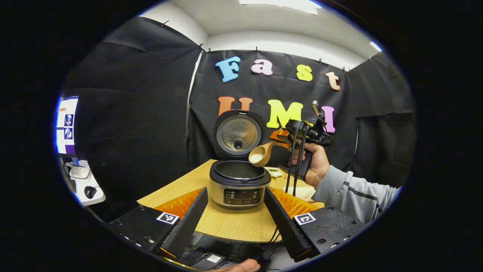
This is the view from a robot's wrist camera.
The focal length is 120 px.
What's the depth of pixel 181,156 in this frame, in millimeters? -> 1048 millimeters.
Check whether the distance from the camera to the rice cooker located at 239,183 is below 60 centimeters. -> Yes.
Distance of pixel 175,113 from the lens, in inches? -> 37.6 inches.
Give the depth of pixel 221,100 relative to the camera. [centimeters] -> 109.7 centimeters.
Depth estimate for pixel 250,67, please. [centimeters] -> 106.6 centimeters.
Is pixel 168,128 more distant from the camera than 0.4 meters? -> Yes.
